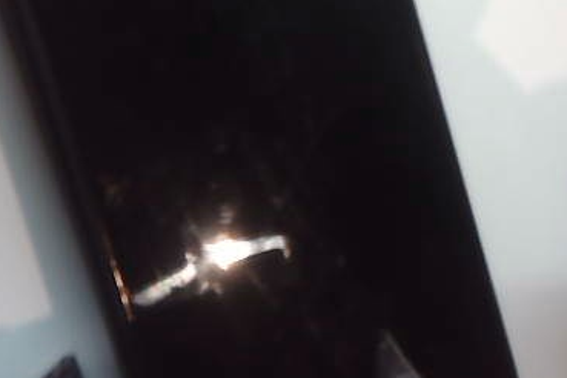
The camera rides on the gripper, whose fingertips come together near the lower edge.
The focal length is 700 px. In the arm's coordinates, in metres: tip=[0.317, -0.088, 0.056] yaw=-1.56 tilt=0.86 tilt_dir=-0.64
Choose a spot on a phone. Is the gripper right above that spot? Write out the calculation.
Phone: at (223, 128)
Going straight down, the gripper lands at: (172, 350)
Error right in the image ≈ 0.007 m
Error up in the image ≈ 0.036 m
Image right, in the arm's axes = (cos(yaw), sin(yaw)) = (cos(-1.56), sin(-1.56)) = (0.011, -1.000)
Image up, in the arm's axes = (-sin(yaw), cos(yaw)) = (1.000, 0.011)
Move = error right × image right + error up × image up = 0.007 × (0.011, -1.000) + 0.036 × (1.000, 0.011) = (0.036, -0.007) m
Goal = tip + move = (0.317, -0.088) + (0.036, -0.007) = (0.353, -0.095) m
Distance to move = √(0.036² + (-0.007)²) = 0.037 m
Lined up (within 0.02 m)? 0.037 ≥ 0.02, so no
